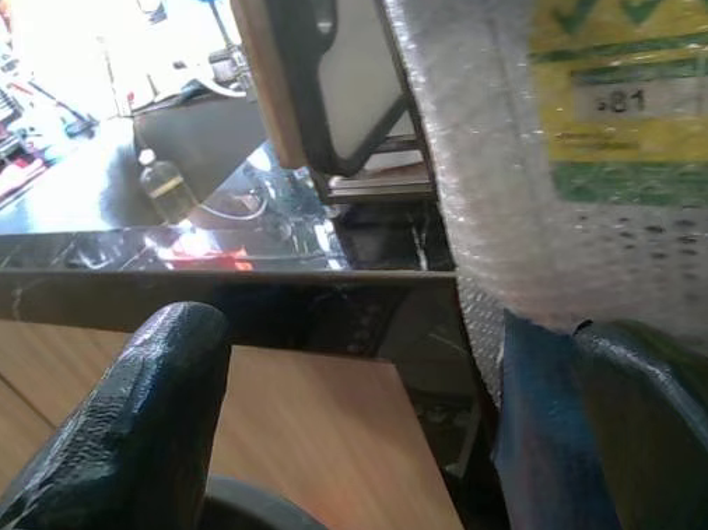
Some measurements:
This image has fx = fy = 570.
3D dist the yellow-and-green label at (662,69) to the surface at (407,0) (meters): 0.064
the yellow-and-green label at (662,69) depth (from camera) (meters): 0.124
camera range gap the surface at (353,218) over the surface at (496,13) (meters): 0.375
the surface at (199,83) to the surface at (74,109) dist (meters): 0.396
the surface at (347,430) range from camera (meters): 0.557
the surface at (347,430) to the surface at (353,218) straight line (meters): 0.210
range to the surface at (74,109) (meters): 1.337
